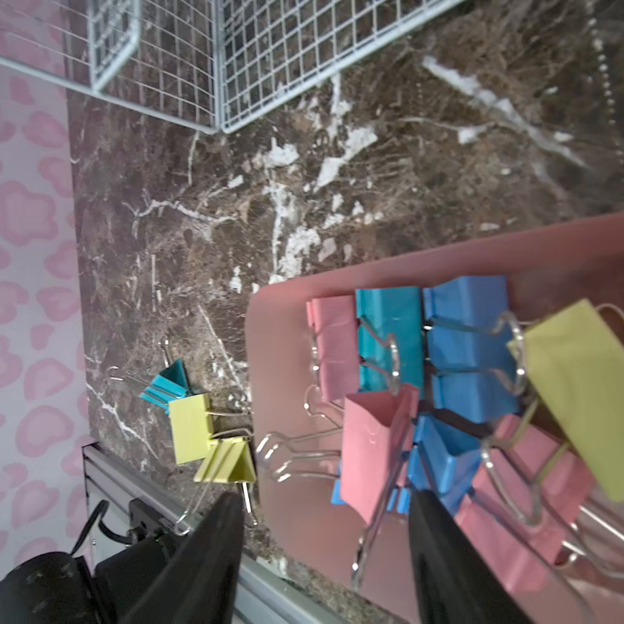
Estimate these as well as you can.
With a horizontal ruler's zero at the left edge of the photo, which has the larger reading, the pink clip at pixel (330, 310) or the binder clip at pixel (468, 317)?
the binder clip

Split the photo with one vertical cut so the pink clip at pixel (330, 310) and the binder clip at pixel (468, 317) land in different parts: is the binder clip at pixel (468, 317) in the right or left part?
right

